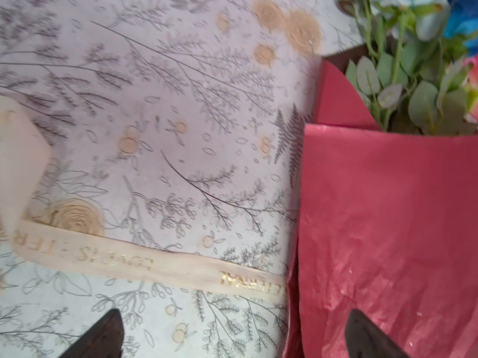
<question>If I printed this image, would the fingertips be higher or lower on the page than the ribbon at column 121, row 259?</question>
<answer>lower</answer>
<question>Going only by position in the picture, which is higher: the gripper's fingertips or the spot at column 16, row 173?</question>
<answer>the spot at column 16, row 173</answer>
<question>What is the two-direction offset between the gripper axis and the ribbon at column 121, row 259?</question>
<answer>left by 8.1 cm and down by 4.1 cm</answer>
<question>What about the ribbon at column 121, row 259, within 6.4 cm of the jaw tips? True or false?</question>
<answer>false</answer>
